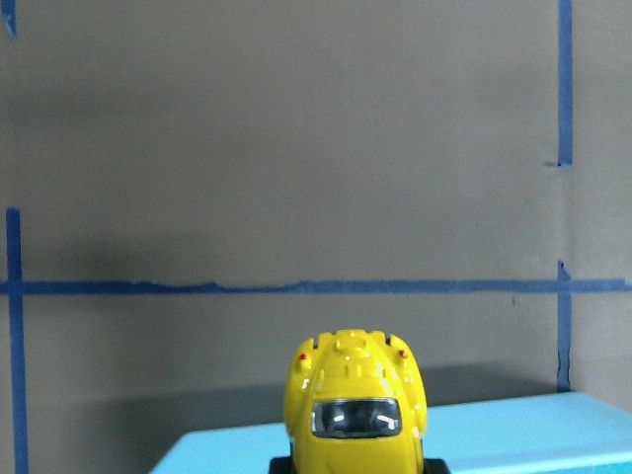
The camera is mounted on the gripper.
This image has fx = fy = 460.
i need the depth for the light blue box 10.4 in
